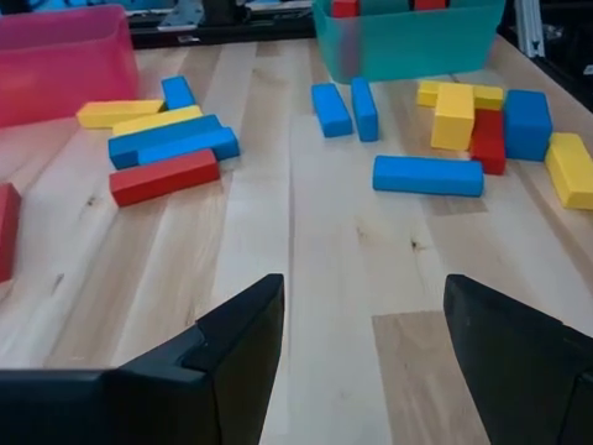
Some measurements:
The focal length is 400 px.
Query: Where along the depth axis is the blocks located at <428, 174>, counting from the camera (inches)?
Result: approximately 10.6in
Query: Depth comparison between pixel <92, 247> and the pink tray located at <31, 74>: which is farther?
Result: the pink tray located at <31, 74>
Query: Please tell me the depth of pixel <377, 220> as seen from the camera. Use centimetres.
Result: approximately 26.1cm
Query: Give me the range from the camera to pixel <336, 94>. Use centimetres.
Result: approximately 36.9cm
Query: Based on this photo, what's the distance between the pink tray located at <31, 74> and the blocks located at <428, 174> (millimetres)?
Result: approximately 360mm
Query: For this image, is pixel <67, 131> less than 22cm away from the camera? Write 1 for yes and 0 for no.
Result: 0
